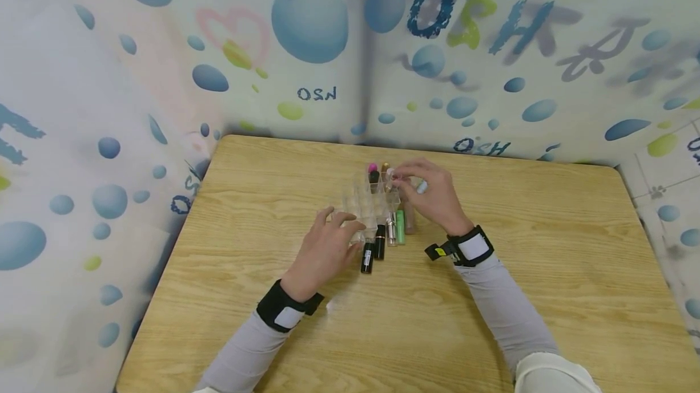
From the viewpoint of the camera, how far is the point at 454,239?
0.443m

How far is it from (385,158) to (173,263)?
50.7 centimetres

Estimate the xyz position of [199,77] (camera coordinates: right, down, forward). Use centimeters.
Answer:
(-30.0, -26.5, 55.2)

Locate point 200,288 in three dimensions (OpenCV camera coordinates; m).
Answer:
(-0.279, 0.192, 0.515)

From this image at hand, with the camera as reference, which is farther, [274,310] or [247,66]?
[247,66]

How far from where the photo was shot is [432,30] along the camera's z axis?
1.427 ft

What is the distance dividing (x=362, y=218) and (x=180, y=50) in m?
0.472

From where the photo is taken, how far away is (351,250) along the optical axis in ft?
1.539

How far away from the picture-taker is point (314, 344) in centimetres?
47.4

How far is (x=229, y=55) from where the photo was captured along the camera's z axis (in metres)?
0.502

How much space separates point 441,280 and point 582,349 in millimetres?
267

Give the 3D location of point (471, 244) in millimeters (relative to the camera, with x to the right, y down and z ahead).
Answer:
(193, 85, 422)

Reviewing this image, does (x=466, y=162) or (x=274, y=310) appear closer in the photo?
(x=274, y=310)

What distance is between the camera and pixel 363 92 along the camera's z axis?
553 mm

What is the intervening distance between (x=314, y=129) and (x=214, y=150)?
247 mm

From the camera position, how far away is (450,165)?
66.3 cm

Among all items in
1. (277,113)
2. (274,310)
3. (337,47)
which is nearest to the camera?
(274,310)

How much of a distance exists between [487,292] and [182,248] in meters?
0.570

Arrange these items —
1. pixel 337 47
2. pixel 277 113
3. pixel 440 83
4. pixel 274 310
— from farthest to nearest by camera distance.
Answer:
pixel 277 113 → pixel 440 83 → pixel 337 47 → pixel 274 310

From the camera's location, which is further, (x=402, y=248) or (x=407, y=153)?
(x=407, y=153)

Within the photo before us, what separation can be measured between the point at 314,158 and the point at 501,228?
45.8 cm

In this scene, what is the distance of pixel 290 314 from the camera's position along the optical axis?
0.375m

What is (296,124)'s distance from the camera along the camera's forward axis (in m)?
0.645
